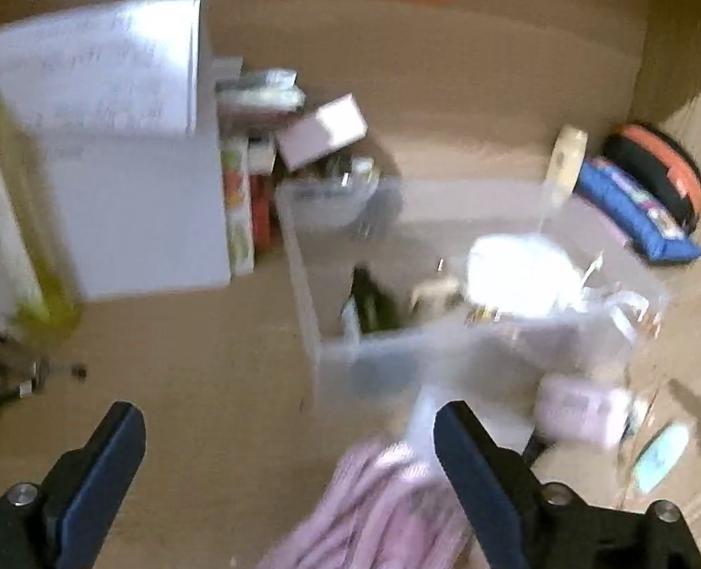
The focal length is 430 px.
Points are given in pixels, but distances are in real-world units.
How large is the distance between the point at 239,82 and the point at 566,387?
29.5cm

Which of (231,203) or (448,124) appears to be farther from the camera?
(448,124)

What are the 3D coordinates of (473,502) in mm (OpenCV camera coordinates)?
(29, 49, 85)

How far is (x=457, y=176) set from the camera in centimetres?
47.8

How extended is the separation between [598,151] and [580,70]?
12.8 cm

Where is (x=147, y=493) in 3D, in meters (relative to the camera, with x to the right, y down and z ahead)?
(-0.105, 0.112, 0.188)

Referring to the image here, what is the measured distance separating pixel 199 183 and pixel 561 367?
277 mm

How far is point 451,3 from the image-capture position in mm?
347

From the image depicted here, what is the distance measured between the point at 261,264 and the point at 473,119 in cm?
28.5

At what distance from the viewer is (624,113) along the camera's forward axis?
1.577ft

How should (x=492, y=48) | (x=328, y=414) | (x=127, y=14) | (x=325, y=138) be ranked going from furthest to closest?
(x=492, y=48) > (x=325, y=138) > (x=328, y=414) > (x=127, y=14)

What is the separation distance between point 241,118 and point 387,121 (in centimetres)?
19.1

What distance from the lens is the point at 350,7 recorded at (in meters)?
0.329

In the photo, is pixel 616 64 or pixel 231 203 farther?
pixel 616 64

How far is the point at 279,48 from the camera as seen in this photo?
0.336 metres

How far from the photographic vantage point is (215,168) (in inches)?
10.45

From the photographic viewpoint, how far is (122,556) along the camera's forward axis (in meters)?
0.157

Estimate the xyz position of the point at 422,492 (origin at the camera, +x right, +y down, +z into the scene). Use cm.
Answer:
(3.7, 9.8, 18.4)

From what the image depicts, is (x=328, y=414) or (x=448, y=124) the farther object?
(x=448, y=124)

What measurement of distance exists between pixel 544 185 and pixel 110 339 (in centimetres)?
38.2

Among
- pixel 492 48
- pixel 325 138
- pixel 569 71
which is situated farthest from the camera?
pixel 569 71

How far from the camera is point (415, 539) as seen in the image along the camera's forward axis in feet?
0.551

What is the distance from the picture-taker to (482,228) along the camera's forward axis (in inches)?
14.69
